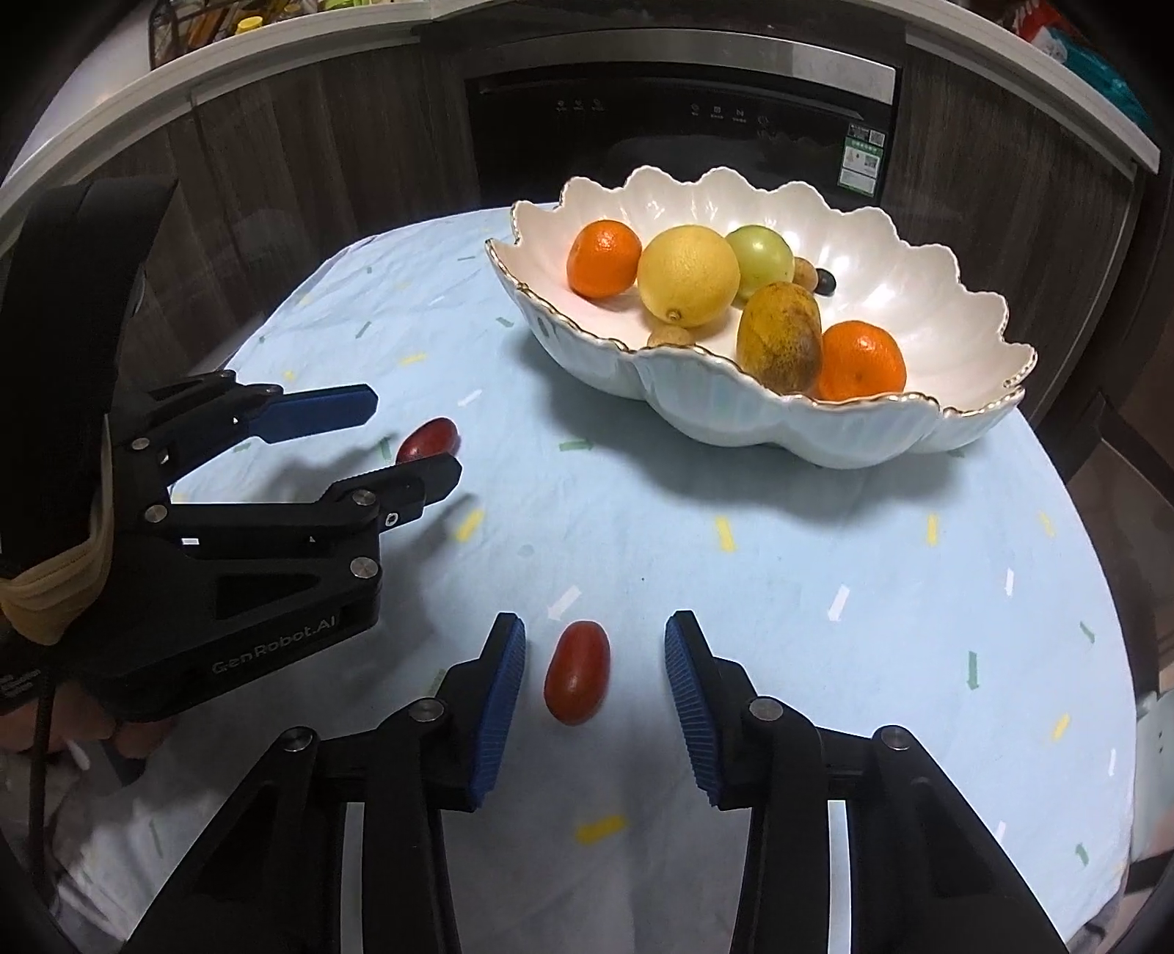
Pick the nearer of the green fruit at column 764, row 253 and the brighter red oval tomato at column 580, row 664. Answer: the brighter red oval tomato
is the brighter red oval tomato at column 580, row 664 thinner than 3.9 centimeters across
Reply YES or NO. Answer: YES
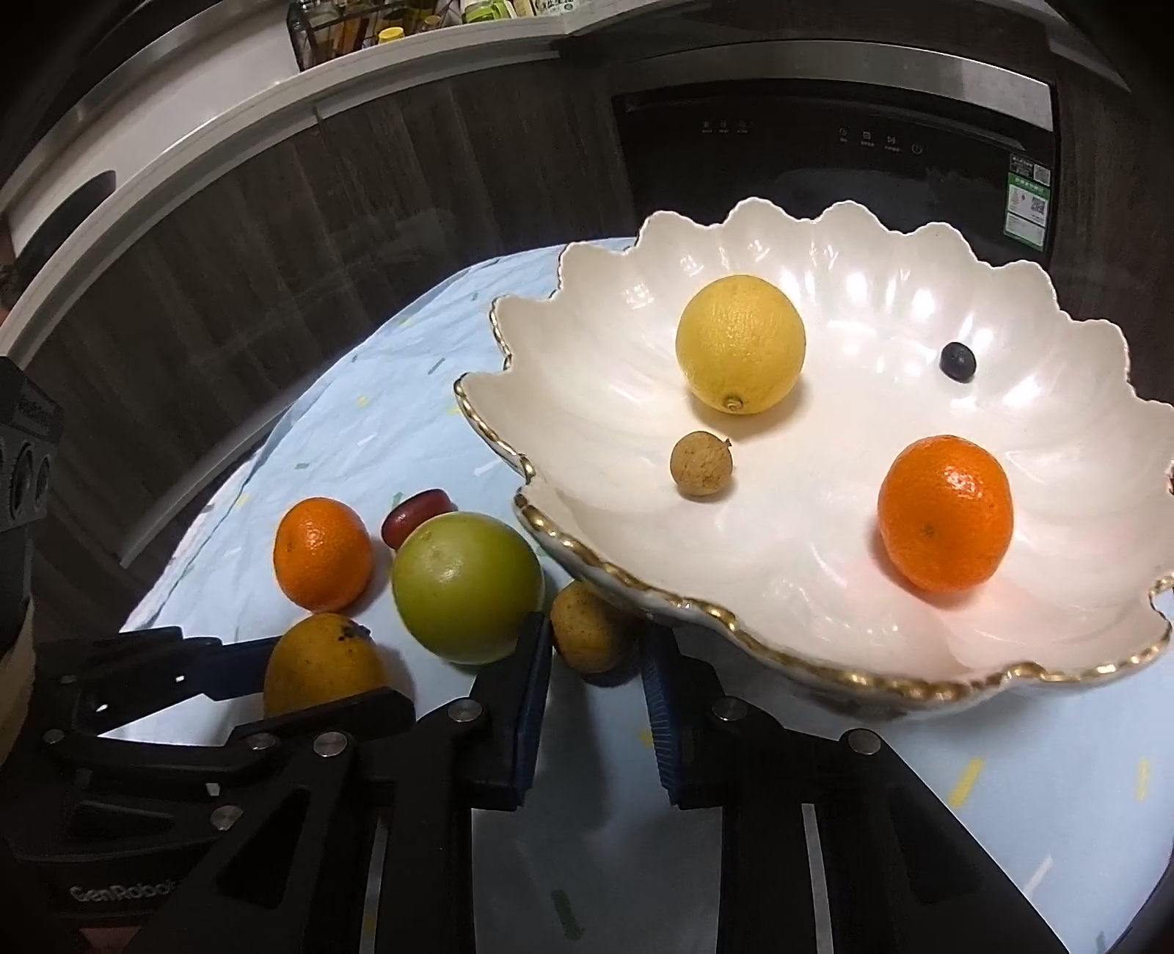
Pick the nearer of the bowl at column 780, row 564 and the blueberry at column 960, row 362. Answer: the bowl
is the small brown fruit at column 698, row 465 thinner than 1 centimeter across
Reply YES or NO. Answer: NO
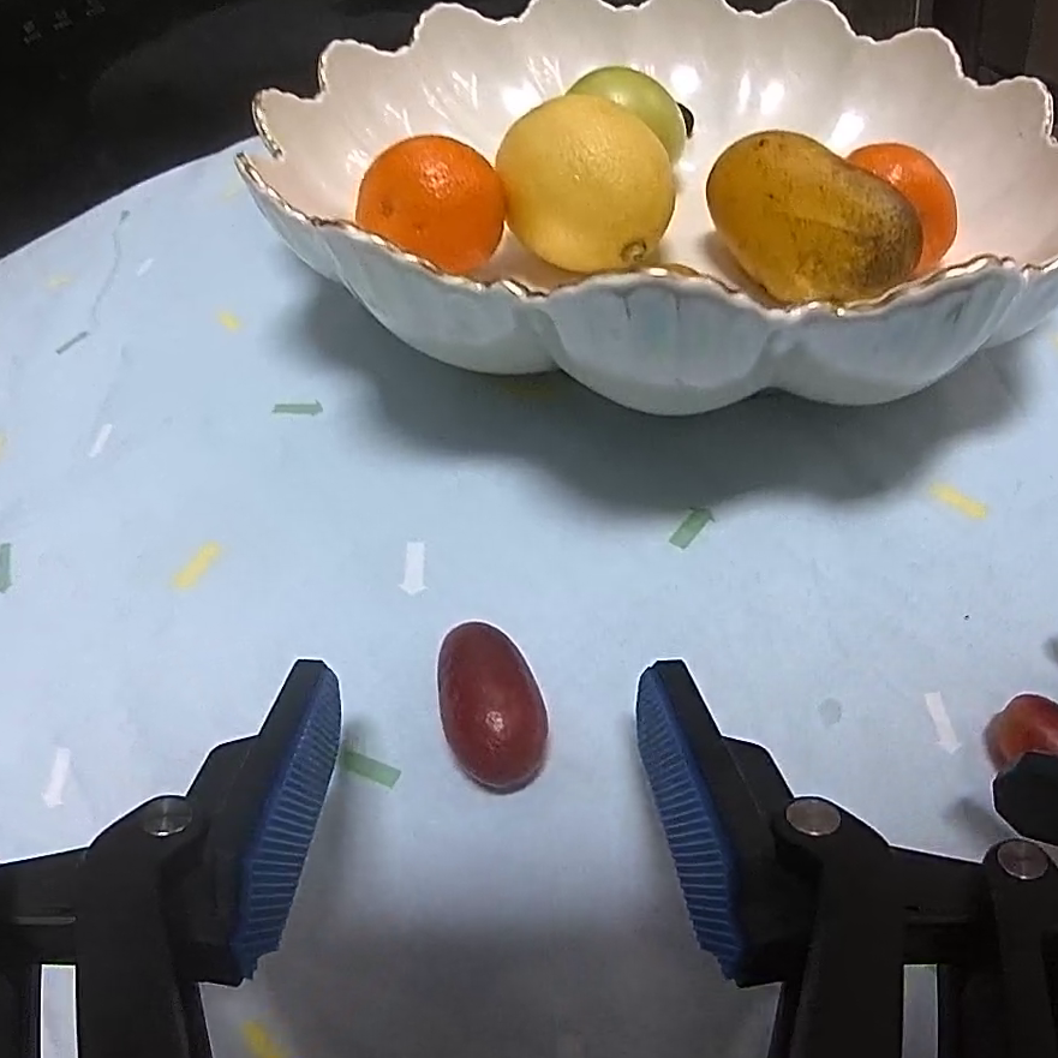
Pick the nearer of the white scalloped bowl at column 659, row 341 and the lemon at column 586, row 173. Answer: the white scalloped bowl
